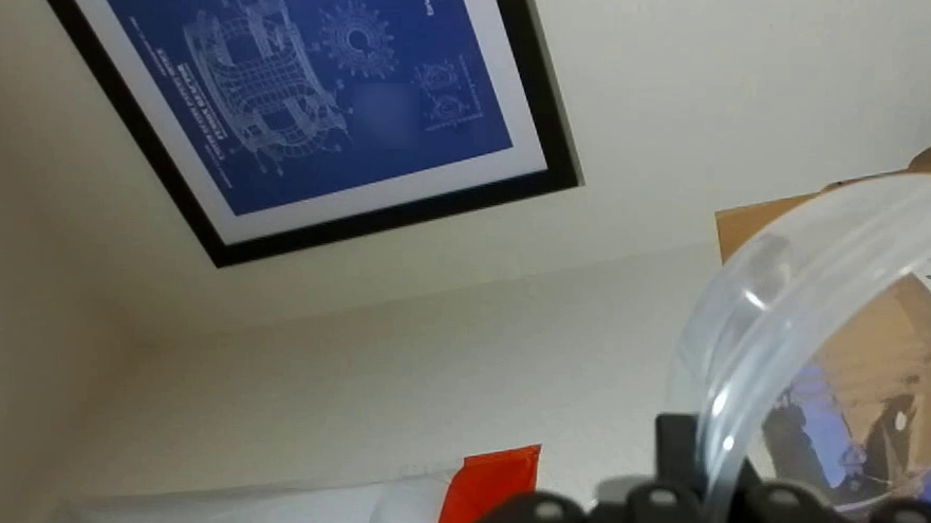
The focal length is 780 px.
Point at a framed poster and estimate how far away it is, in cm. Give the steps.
Location: (341, 115)
Edges: (131, 131), (563, 131)
Apparent size = 563 - 131 = 432 px
True size ≈ 77.7 cm
Distance = focal length · true size / apparent size = 780 · 77.7 / 432 = 140.3 cm
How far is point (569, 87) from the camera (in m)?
1.30
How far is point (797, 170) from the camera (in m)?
1.34
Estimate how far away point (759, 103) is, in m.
1.28
